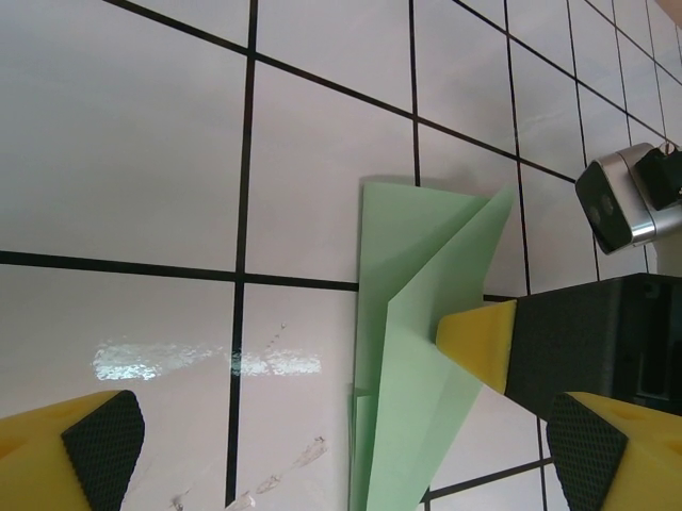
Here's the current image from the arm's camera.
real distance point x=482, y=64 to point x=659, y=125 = 0.323 m.
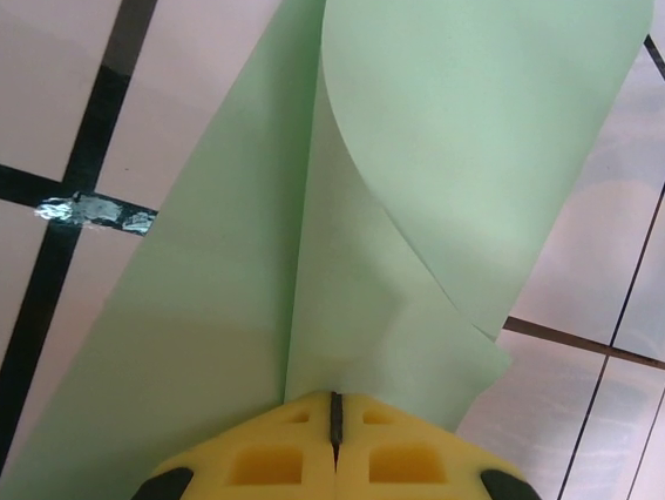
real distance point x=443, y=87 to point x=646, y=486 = 0.294 m.
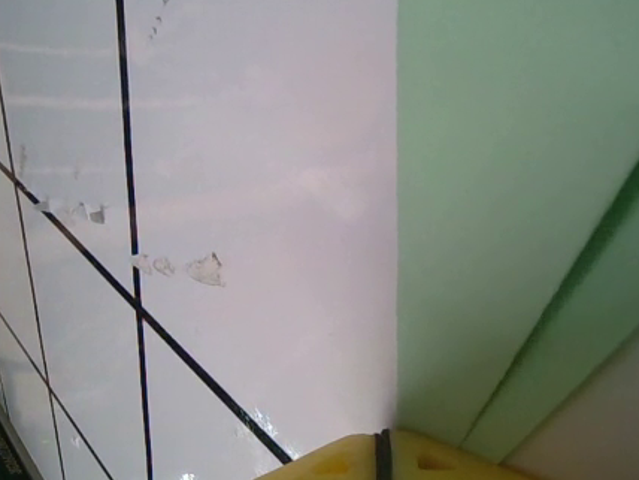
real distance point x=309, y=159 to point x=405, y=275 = 0.025 m.
